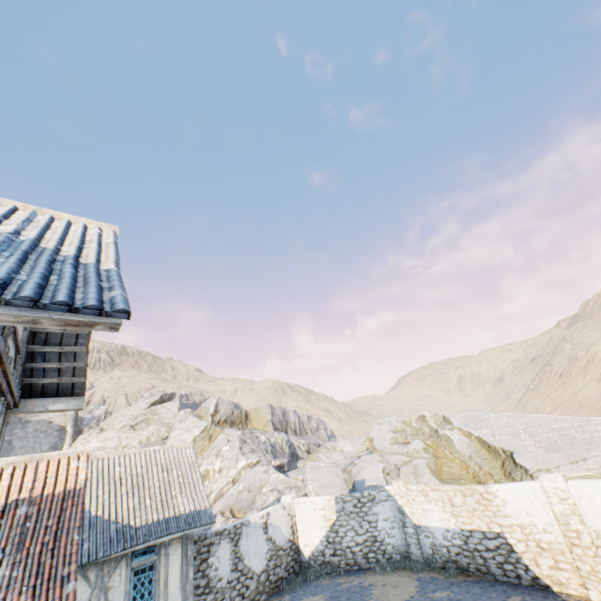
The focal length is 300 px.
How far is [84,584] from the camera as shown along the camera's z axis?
907 centimetres

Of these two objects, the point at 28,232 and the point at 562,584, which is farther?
the point at 562,584

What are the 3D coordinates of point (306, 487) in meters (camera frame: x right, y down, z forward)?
(0.37, 11.43, 18.33)

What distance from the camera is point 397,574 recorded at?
12.7 metres

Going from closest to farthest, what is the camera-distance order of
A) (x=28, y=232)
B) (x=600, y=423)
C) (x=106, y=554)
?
1. (x=28, y=232)
2. (x=106, y=554)
3. (x=600, y=423)

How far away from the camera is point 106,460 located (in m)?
12.1

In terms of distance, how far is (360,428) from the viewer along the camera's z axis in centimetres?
7156

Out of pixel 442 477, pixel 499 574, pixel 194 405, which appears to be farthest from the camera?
pixel 194 405

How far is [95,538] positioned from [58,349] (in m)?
7.73

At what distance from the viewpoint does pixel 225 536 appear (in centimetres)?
1234

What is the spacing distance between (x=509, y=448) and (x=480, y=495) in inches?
186

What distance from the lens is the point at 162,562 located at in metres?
10.3

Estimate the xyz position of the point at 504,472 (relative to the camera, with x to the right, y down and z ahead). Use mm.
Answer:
(9861, 8319, 14508)

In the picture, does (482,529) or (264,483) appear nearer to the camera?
(482,529)

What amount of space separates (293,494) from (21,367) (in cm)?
1468

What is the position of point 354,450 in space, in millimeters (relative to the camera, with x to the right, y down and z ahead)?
(4635, 12858, 25797)

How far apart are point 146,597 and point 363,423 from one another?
72.9 m

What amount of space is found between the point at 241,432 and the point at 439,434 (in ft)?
56.3

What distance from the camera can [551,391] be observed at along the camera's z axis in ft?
210

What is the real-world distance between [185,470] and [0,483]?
22.5 ft

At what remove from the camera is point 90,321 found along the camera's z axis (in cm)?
299

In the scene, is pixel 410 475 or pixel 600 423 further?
pixel 410 475

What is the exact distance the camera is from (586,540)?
364 inches
